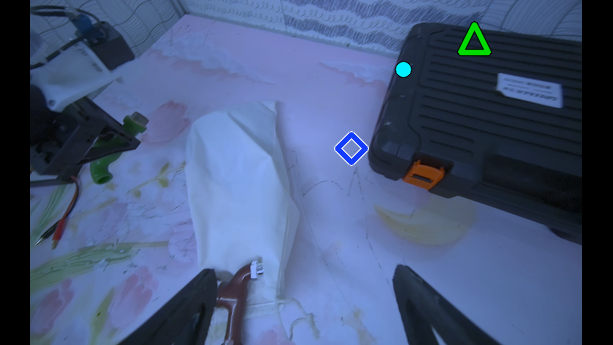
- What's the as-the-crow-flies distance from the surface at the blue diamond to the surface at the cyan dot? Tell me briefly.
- Around 140 millimetres, point to point.
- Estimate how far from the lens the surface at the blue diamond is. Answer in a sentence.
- It's about 344 millimetres away.
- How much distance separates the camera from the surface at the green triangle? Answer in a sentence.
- The camera is 310 millimetres from the surface at the green triangle.
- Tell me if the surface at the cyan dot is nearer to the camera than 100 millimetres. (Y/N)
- N
